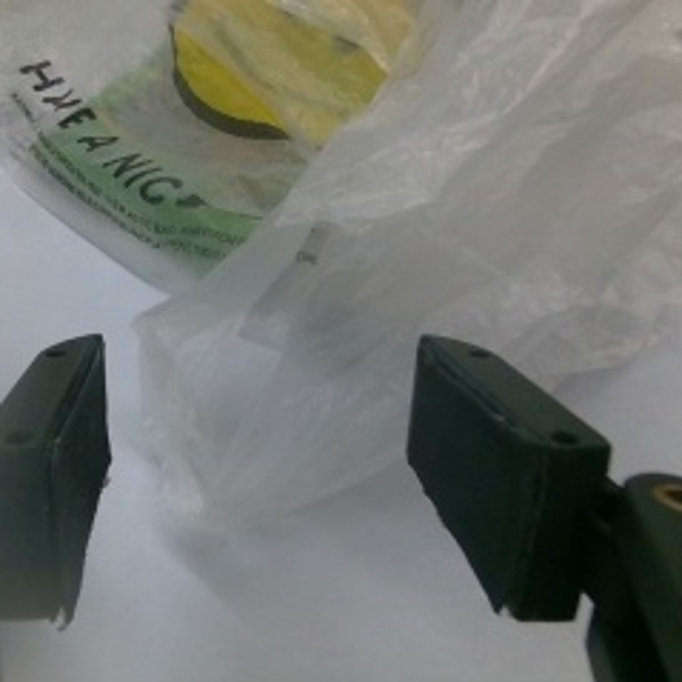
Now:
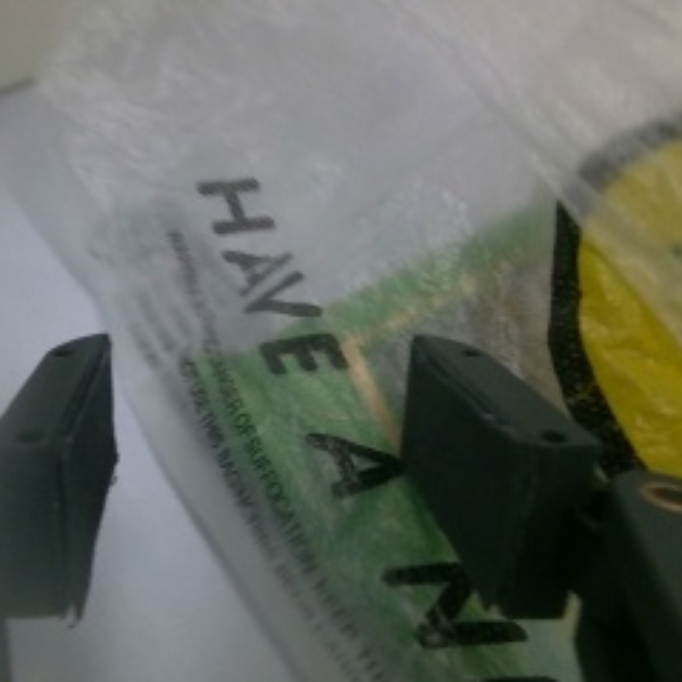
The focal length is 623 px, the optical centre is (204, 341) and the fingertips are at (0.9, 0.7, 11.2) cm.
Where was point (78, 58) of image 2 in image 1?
out of view
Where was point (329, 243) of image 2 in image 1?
[84, 75]
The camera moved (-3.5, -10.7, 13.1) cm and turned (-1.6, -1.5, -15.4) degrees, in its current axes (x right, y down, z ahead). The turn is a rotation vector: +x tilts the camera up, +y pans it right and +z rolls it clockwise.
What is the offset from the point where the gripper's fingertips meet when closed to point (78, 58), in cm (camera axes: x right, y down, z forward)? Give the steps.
Same point in image 1: out of view, so can't triangulate
Estimated depth ~ 18.4 cm
Right of the camera = (x - centre x) * depth / focal length = (78 - 204) * 18.4 / 623 = -3.7 cm
Down from the camera = (y - centre y) * depth / focal length = (58 - 341) * 18.4 / 623 = -8.4 cm
Offset = (right, down, depth) - fingertips = (-3.7, -8.4, 18.4) - (0.9, 0.7, 11.2) = (-4.6, -9.1, 7.2) cm
Between the fingers? no
